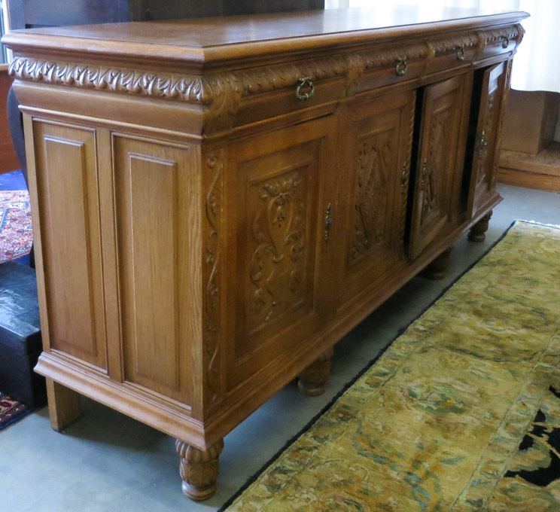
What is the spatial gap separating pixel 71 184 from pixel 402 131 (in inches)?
40.2

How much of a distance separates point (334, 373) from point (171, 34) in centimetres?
104

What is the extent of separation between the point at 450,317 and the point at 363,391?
600mm

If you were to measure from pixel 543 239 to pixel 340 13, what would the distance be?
4.66ft

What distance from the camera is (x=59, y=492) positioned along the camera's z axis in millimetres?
1439

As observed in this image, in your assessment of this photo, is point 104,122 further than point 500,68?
No

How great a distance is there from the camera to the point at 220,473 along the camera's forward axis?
4.97ft

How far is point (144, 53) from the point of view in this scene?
3.75 ft

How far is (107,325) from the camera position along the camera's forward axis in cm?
145

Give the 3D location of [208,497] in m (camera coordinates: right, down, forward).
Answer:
(-0.15, 0.51, 1.43)

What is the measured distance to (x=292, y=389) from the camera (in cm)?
184

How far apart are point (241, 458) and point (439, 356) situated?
0.75 metres

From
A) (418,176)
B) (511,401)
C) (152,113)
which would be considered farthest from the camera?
(418,176)

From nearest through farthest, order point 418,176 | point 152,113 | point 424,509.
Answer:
1. point 152,113
2. point 424,509
3. point 418,176

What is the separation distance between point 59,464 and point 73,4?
48.0 inches

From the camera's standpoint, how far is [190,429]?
1353mm

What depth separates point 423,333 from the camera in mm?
2160

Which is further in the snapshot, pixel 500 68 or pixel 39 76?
pixel 500 68

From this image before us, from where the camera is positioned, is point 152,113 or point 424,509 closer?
point 152,113

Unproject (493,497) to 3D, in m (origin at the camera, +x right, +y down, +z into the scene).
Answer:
(0.46, 0.52, 1.44)

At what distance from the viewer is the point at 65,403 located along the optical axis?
5.35 feet

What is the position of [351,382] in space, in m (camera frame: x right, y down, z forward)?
(0.20, 0.35, 1.87)

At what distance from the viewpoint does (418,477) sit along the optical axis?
1496 millimetres
